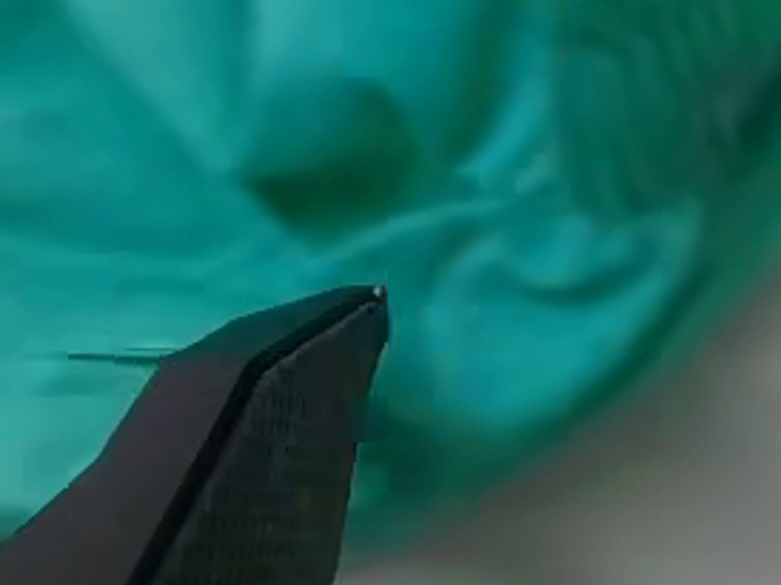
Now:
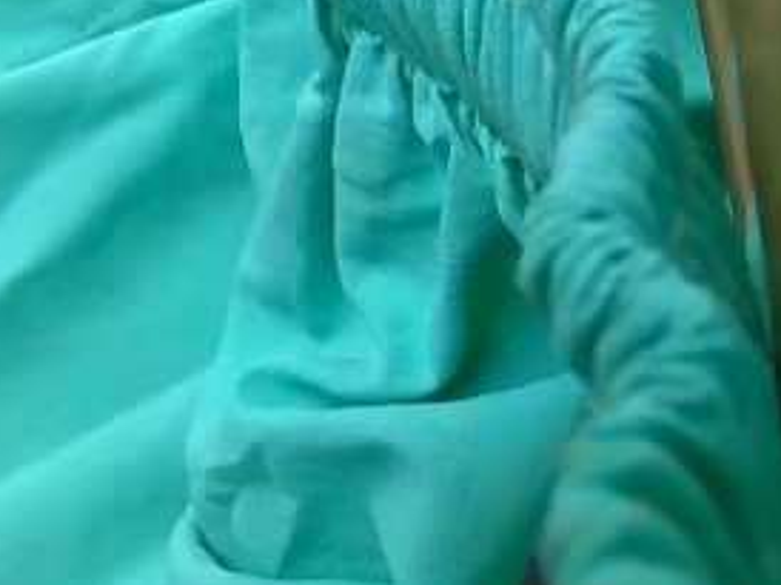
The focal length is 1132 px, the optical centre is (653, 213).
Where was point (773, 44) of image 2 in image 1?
moved
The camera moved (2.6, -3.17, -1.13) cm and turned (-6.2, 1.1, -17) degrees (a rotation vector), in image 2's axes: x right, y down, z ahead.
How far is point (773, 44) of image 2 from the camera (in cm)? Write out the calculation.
In image 1: it moved, so can't triangulate
Depth by eye ≈ 7.7 cm
